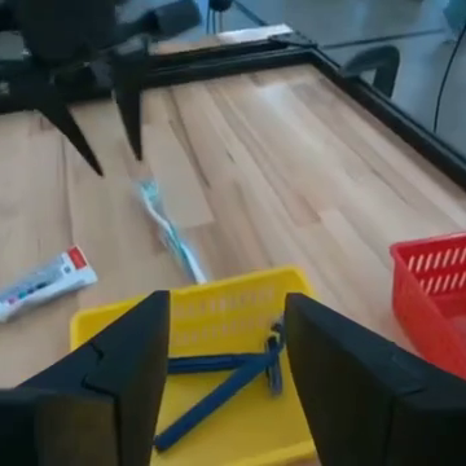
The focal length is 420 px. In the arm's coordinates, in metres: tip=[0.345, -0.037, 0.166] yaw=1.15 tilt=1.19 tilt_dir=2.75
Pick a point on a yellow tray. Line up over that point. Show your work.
Yellow tray: pixel (253, 434)
Where the gripper would land: below the picture
Error right in the picture ≈ 0.014 m
Error up in the picture ≈ 0.038 m
Picture right, in the arm's axes = (cos(yaw), sin(yaw)) = (cos(1.15), sin(1.15)) = (0.408, 0.913)
Picture up, in the arm's axes = (-sin(yaw), cos(yaw)) = (-0.913, 0.408)
Move = error right * picture right + error up * picture up = 0.014 * (0.408, 0.913) + 0.038 * (-0.913, 0.408) = (-0.029, 0.028) m
New position = tip + move = (0.345, -0.037) + (-0.029, 0.028) = (0.316, -0.009) m
Distance to move = sqrt((-0.029)^2 + 0.028^2) = 0.040 m
Lined up before the move (within 0.02 m)? 0.040 >= 0.02, so no
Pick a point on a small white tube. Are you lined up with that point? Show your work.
Small white tube: pixel (65, 276)
Where the gripper would land: below the picture
Error right in the picture ≈ -0.130 m
Error up in the picture ≈ 0.162 m
Picture right, in the arm's axes = (cos(yaw), sin(yaw)) = (cos(1.15), sin(1.15)) = (0.408, 0.913)
Picture up, in the arm's axes = (-sin(yaw), cos(yaw)) = (-0.913, 0.408)
Move = error right * picture right + error up * picture up = -0.130 * (0.408, 0.913) + 0.162 * (-0.913, 0.408) = (-0.201, -0.053) m
New position = tip + move = (0.345, -0.037) + (-0.201, -0.053) = (0.144, -0.090) m
Distance to move = sqrt((-0.201)^2 + (-0.053)^2) = 0.208 m
Lined up (within 0.02 m)? 0.208 >= 0.02, so no
